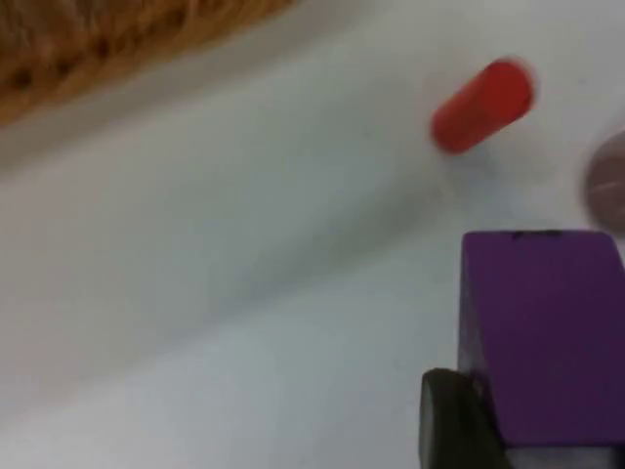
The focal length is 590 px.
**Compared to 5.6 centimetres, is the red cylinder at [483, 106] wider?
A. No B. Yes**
A.

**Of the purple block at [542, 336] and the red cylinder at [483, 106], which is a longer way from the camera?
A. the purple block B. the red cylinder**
B.

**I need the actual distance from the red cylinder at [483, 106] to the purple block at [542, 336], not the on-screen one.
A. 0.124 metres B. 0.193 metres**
B.

